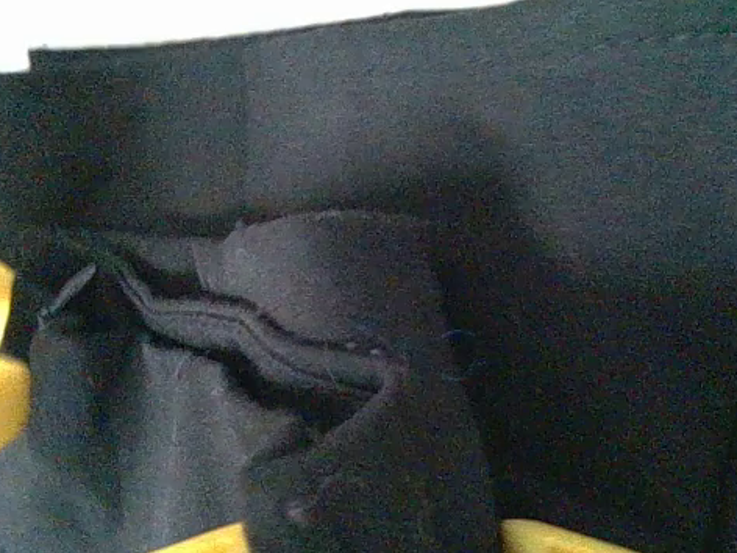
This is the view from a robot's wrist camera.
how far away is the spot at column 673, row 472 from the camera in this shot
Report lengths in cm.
8.7 centimetres
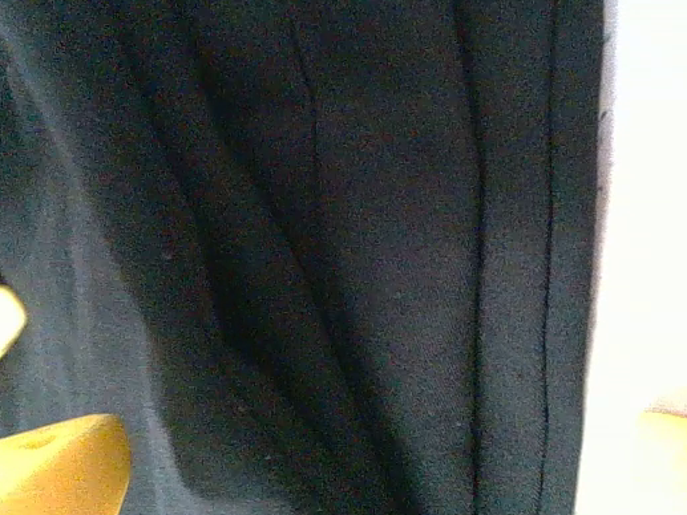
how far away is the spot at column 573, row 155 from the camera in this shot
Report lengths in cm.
8.5 centimetres
